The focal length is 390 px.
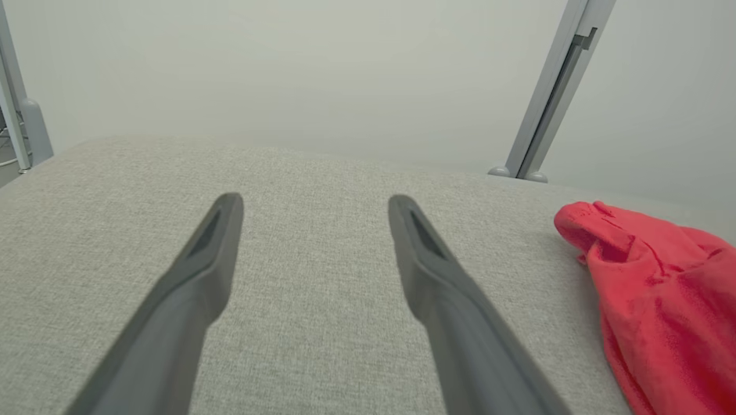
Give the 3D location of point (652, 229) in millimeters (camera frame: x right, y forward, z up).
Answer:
(201, 288, -15)

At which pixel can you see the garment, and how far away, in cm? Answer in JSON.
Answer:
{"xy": [703, 315], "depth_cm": 21.3}

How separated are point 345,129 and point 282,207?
0.42 m

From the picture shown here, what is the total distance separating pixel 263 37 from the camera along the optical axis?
63.2cm

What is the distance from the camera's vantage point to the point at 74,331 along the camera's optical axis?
0.20 meters

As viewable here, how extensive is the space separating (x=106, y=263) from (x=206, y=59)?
52.4 centimetres

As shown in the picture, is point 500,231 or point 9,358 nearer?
point 9,358

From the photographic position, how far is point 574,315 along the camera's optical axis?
0.27 m

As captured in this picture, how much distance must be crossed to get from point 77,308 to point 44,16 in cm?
71.7

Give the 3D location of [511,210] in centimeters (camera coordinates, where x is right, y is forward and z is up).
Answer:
(13.6, 38.0, -0.2)

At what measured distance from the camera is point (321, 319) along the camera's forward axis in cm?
23.8

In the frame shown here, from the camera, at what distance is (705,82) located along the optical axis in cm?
65.1

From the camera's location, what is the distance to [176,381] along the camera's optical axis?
0.06 m

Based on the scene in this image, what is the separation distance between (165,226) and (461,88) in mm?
548

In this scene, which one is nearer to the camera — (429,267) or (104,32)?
(429,267)

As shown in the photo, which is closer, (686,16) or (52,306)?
(52,306)

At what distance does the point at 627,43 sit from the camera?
2.043ft

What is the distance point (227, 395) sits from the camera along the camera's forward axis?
7.60 inches
